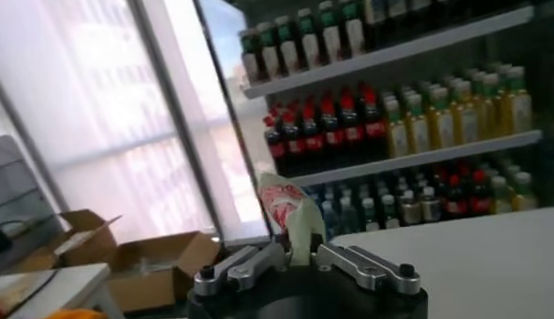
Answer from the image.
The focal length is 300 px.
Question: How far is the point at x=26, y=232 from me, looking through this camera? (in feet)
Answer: ~6.8 ft.

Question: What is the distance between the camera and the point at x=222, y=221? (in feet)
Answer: ~6.8 ft.

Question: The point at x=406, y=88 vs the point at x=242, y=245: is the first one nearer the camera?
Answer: Yep.

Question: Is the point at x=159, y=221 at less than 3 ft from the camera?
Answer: Nope.

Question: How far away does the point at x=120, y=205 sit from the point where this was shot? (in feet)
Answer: ~7.2 ft.

